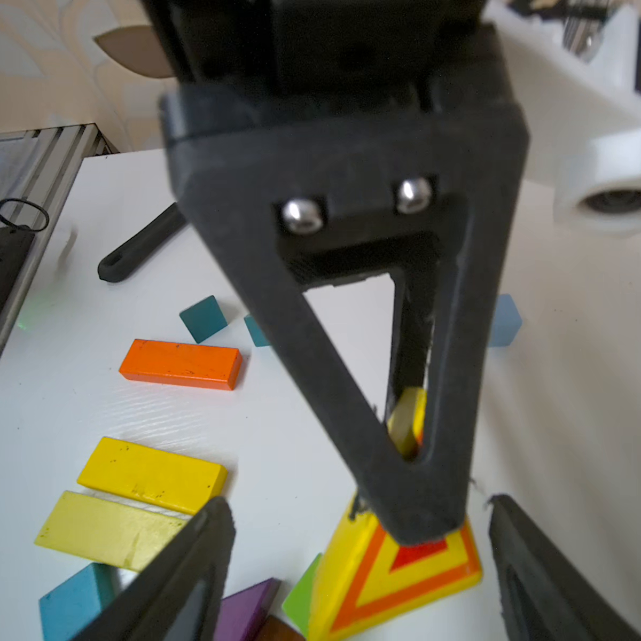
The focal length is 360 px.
> What is the true length of the yellow bar at (138, 473), not its size in pixels? Answer in cm. No need to be exact. Return JSON.
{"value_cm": 10}
